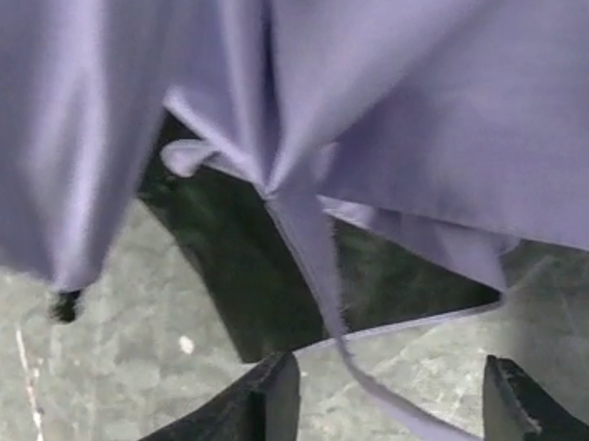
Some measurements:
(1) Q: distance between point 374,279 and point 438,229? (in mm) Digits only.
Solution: 48
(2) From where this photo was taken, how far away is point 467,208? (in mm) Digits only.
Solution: 136
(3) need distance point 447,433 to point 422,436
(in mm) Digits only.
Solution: 9
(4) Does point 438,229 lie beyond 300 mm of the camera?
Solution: Nope.
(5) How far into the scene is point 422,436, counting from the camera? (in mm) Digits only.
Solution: 197
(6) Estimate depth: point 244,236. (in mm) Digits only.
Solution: 200
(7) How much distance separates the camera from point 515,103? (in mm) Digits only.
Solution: 124
